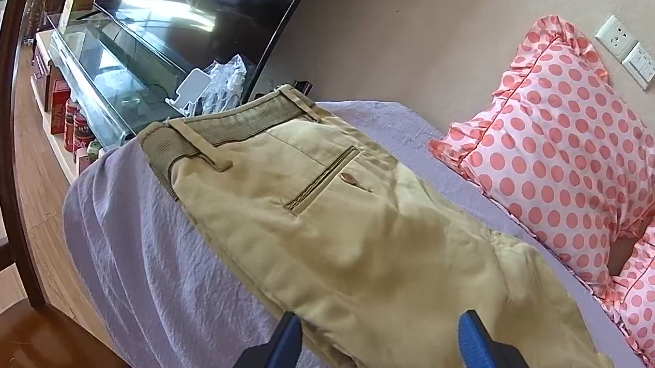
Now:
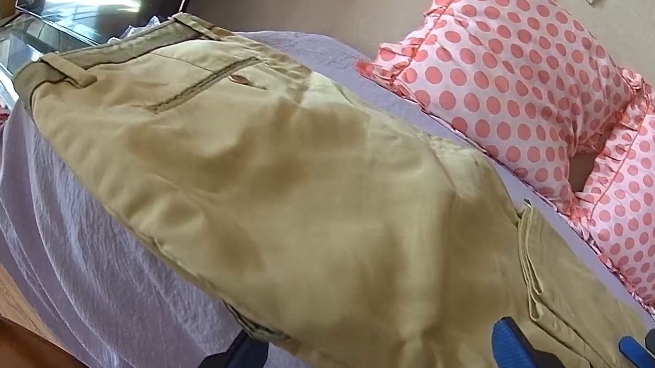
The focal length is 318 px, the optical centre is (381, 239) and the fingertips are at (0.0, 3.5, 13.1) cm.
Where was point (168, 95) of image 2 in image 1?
[296, 191]
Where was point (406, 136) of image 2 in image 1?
[476, 240]
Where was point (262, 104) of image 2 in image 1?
[373, 212]
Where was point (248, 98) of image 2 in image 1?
[361, 203]
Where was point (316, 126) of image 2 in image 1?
[411, 233]
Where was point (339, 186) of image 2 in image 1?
[427, 289]
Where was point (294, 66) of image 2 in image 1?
[384, 156]
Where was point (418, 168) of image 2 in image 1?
[483, 273]
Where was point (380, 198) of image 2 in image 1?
[454, 301]
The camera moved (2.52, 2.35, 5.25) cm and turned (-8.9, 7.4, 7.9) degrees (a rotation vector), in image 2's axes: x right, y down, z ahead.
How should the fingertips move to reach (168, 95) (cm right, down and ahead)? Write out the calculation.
Match in image 1: (296, 191)
Lens distortion: too large to triangulate
Estimated depth ≈ 11.7 cm
Right of the camera ≈ -10.3 cm
Down from the camera ≈ -7.0 cm
From the fingertips = (right, down, depth) − fingertips = (-10.3, -7.0, 11.7) − (0.0, 3.5, 13.1) = (-10.3, -10.5, -1.4) cm
Between the fingers? no
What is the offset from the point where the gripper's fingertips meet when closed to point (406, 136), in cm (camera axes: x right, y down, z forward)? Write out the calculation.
Match in image 1: (476, 240)
Lens distortion: too large to triangulate
Estimated depth ≈ 22.1 cm
Right of the camera ≈ 1.8 cm
Down from the camera ≈ -7.5 cm
From the fingertips = (right, down, depth) − fingertips = (1.8, -7.5, 22.1) − (0.0, 3.5, 13.1) = (1.8, -11.0, 9.0) cm
Between the fingers? no
